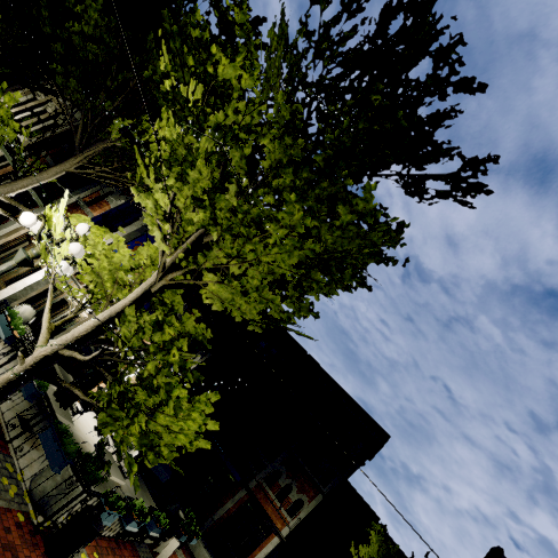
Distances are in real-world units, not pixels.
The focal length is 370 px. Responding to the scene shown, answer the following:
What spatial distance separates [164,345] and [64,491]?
5.58 m

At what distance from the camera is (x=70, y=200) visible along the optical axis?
12.5 meters

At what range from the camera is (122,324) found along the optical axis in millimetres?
4156

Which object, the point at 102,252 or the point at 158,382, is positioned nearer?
the point at 158,382

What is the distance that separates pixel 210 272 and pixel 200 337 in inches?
65.6

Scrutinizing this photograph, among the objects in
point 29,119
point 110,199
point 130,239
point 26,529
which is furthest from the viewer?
point 29,119

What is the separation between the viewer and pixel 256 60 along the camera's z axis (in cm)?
624

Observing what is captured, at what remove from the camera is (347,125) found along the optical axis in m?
4.42

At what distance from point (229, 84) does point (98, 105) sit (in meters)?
4.52

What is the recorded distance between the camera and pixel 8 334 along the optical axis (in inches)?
347

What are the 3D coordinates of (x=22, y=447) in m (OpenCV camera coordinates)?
(-5.85, 3.82, 7.98)

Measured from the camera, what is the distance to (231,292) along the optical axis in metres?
5.08

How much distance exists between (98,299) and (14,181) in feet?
14.8

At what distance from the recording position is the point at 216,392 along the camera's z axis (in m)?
5.44

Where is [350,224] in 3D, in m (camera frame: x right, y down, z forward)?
(1.01, -0.79, 5.35)

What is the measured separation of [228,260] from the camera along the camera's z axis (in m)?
4.85

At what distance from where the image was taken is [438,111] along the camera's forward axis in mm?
6020

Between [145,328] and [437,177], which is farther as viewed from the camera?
[437,177]

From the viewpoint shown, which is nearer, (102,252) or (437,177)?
(437,177)

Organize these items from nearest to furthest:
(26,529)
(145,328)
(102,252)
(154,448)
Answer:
(154,448) → (145,328) → (102,252) → (26,529)

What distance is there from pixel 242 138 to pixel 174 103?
964mm

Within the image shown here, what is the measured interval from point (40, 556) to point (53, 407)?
110 inches

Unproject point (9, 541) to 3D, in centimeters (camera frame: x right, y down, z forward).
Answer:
(-444, 430, 576)
